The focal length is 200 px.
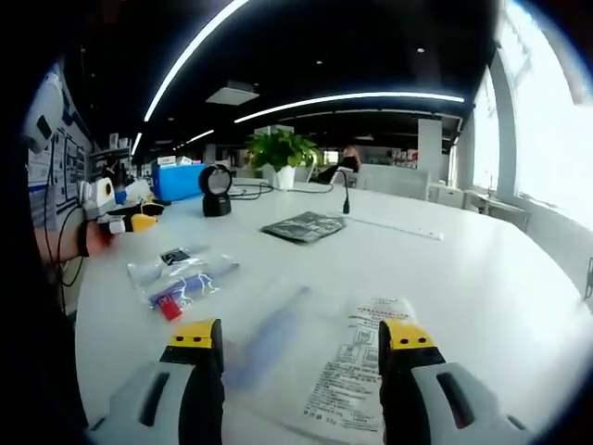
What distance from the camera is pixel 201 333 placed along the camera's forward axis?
7.7 centimetres

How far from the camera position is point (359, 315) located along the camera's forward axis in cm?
16.8

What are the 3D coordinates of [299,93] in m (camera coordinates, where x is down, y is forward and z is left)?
(-2.998, 3.594, 0.197)

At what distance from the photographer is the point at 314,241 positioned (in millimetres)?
338

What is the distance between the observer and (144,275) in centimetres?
18.8

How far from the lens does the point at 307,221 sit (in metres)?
0.43

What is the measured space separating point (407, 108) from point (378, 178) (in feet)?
14.08

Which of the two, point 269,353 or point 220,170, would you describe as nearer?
point 269,353

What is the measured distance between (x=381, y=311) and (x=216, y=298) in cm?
16.7

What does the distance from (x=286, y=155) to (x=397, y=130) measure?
17.613 ft

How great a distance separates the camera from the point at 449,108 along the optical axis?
3.01m

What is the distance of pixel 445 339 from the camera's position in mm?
124

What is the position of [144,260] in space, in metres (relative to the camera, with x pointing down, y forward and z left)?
(0.051, 0.232, 0.267)

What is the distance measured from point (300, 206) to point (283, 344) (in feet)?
1.63

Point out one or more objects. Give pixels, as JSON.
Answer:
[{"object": "table", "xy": [482, 269]}, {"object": "clear plastic sheet bag", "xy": [357, 371]}, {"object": "crinkled transparent plastic pouch", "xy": [182, 274]}]

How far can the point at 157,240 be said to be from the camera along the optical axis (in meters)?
0.31

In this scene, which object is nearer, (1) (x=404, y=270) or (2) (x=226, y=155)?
(1) (x=404, y=270)
